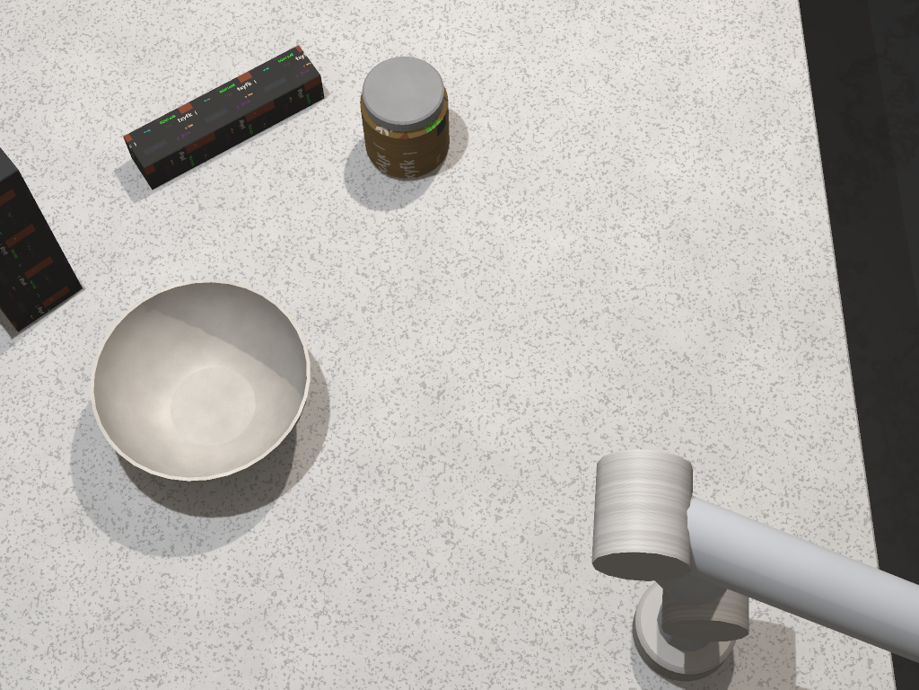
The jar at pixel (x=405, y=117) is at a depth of 4.3 feet.
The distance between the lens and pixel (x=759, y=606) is 4.0 feet.
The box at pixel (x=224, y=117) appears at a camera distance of 4.5 feet.
